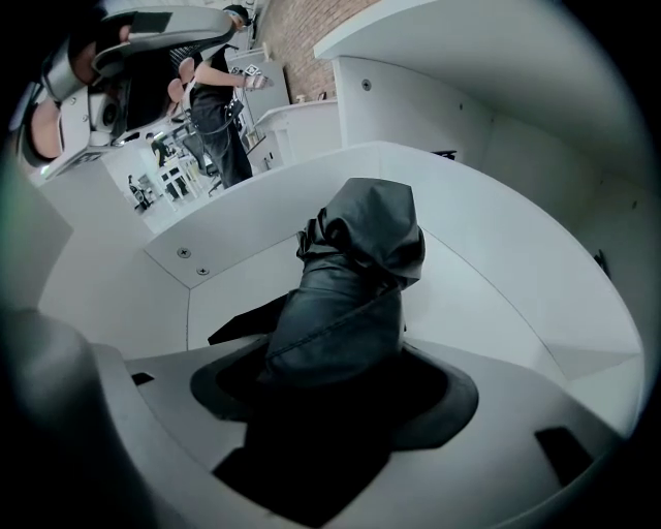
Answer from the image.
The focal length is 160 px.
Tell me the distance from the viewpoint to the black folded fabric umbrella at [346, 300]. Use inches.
3.8 in
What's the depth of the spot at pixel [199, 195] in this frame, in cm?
196.7 cm
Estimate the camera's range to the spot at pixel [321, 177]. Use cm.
14.4 cm
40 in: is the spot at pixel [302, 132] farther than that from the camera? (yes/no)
No
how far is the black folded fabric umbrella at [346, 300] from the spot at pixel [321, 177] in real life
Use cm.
11.9 cm
